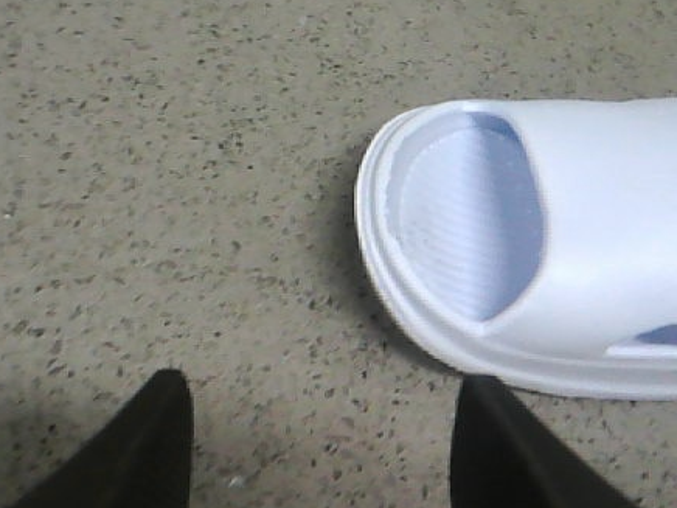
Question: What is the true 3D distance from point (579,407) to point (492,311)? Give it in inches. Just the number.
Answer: 2.1

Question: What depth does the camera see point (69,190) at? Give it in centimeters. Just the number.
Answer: 21.8

